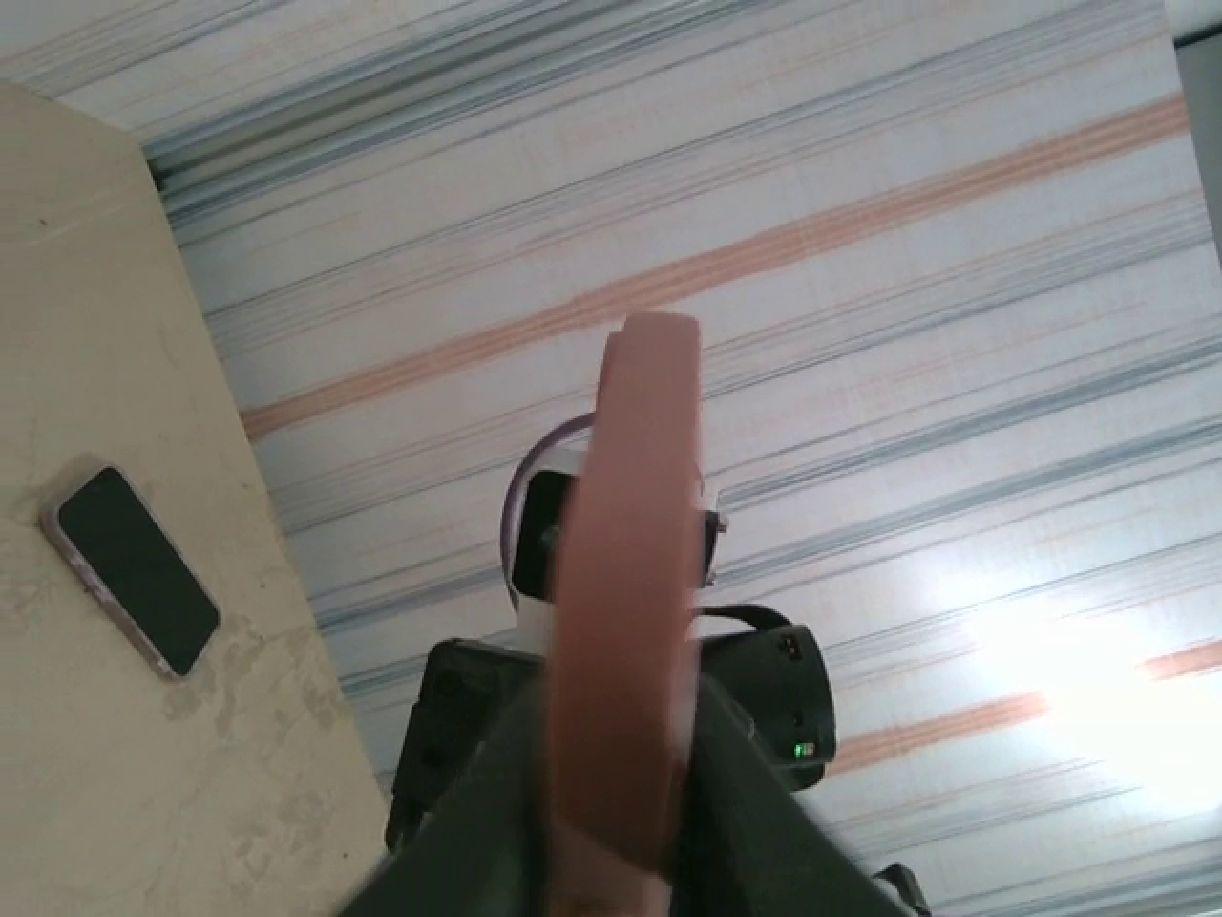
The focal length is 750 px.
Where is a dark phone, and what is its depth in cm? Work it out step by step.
Pixel: (132, 570)
Edges: (72, 489), (199, 653)
Span in the image = √((199 - 72)² + (653 - 489)²) = 207 px
True span ≈ 14.6 cm
Distance from the camera = focal length × true span / span in the image = 750 × 14.6 / 207 = 52.9 cm
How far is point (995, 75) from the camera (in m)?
0.694
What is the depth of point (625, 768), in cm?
6.6
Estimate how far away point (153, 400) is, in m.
0.586
